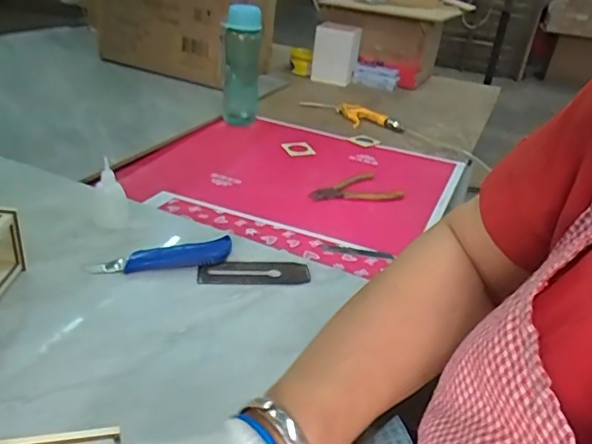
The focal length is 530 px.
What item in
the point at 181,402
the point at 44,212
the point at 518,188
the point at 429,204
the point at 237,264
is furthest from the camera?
the point at 429,204

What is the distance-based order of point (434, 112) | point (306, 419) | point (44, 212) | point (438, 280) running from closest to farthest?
point (306, 419) < point (438, 280) < point (44, 212) < point (434, 112)

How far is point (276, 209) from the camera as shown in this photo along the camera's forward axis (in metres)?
0.886

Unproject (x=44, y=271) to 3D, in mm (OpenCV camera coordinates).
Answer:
(-285, 56, 592)

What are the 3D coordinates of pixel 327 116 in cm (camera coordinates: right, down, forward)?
(7.4, -24.8, 124.7)

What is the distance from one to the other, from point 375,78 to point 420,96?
0.139 metres

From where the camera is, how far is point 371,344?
301mm

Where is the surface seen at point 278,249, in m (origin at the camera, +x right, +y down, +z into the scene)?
(-0.024, 0.037, 0.709)

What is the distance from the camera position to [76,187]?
2.511 ft

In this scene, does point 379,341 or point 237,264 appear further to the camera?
point 237,264

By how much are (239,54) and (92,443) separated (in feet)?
2.861

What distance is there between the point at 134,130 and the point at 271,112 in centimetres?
34.9

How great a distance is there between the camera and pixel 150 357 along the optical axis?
0.496m

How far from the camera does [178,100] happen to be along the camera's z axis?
45.61 inches

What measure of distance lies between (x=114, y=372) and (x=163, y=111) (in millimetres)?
730

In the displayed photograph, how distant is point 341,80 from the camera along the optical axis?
4.917ft

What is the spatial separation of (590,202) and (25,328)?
1.613 feet

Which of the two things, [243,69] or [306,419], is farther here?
[243,69]

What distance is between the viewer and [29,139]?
899 mm

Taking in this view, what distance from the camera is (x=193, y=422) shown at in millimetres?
447

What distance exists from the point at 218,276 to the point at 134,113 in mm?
564

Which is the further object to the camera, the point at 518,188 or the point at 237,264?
the point at 237,264

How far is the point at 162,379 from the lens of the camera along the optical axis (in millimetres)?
477
